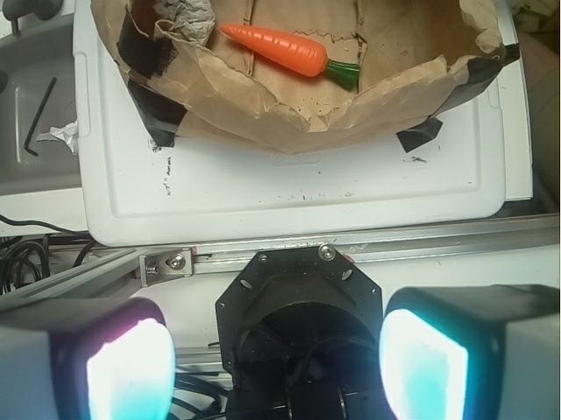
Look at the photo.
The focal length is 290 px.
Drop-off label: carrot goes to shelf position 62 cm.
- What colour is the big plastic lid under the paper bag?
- The lid is white.
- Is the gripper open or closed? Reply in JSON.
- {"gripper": "open"}
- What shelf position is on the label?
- 62 cm
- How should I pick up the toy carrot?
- Grip it gently around the middle of its body and lift it straight up, clear of the paper bag's sides.
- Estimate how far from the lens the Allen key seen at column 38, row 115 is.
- approx. 308 mm
